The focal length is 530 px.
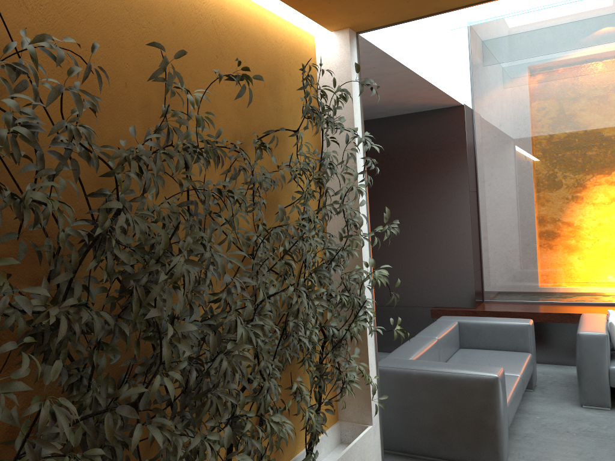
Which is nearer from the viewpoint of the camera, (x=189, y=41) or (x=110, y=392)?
(x=110, y=392)

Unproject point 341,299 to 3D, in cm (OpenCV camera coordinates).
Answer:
(21, 42, 323)

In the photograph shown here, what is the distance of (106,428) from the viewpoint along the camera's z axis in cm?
138

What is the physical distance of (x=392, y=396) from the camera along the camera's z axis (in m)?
3.89

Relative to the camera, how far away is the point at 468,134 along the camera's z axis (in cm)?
636

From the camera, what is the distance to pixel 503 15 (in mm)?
5545

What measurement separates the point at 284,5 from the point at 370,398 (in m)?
6.20

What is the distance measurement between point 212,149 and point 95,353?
0.94 metres

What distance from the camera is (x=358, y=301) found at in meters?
3.13

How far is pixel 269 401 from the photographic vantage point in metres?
2.19

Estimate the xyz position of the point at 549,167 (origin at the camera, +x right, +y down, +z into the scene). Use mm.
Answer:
(2836, -736, 6249)

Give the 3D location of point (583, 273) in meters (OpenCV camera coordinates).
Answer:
(3.17, 0.49, 6.13)

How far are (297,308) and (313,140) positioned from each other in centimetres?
154

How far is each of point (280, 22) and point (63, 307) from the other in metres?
2.31

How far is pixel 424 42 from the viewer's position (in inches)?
195

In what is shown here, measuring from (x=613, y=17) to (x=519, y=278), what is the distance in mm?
3103

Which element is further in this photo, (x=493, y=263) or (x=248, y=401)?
(x=493, y=263)

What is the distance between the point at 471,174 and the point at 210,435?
532cm

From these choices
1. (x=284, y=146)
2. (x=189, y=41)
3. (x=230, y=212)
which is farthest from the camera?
(x=284, y=146)

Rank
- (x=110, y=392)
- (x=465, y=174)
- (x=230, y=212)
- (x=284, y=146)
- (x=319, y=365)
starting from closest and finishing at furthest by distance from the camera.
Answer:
1. (x=110, y=392)
2. (x=230, y=212)
3. (x=319, y=365)
4. (x=284, y=146)
5. (x=465, y=174)

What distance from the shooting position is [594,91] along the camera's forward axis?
5.99 meters

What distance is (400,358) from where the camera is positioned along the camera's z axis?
4.13 meters

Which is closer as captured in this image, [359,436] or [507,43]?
[359,436]
